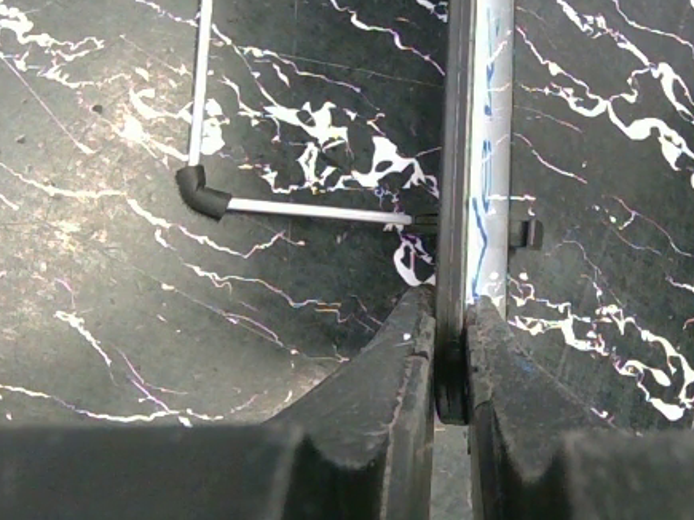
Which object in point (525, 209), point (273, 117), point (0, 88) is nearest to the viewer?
point (0, 88)

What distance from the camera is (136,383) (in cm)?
28.6

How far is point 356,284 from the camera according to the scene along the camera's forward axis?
1.054 feet

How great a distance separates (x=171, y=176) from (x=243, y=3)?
8.6 centimetres

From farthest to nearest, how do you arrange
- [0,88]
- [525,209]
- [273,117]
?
1. [525,209]
2. [273,117]
3. [0,88]

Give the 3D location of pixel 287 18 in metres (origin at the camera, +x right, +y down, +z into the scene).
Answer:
(-0.026, -0.112, 0.323)

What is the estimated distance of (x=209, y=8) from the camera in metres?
0.311

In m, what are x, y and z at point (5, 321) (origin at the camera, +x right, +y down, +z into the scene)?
(-0.122, 0.022, 0.273)

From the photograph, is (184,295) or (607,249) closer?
(184,295)

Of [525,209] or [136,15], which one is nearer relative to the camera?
[136,15]

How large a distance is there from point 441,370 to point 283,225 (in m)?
0.198

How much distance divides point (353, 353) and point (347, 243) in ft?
0.164

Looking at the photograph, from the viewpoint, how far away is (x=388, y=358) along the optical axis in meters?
0.102

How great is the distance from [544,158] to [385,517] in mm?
342

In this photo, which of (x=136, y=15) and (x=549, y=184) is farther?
(x=549, y=184)

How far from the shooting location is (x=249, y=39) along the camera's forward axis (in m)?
0.315

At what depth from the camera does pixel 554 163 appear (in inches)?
14.54

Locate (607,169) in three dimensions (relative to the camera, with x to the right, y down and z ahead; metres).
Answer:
(0.152, -0.052, 0.383)

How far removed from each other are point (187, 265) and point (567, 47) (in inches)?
9.66

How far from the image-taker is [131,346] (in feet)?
0.940

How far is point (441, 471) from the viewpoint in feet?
1.072

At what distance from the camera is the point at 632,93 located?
0.397 metres
